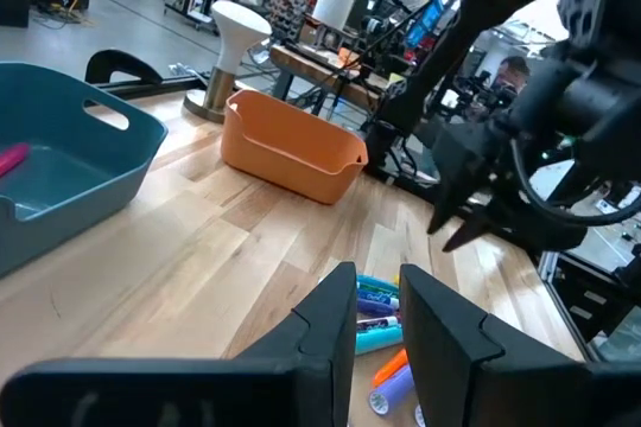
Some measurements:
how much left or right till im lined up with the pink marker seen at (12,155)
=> That's 0.308 m to the left.
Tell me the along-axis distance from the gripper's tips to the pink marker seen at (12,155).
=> 0.236 m.
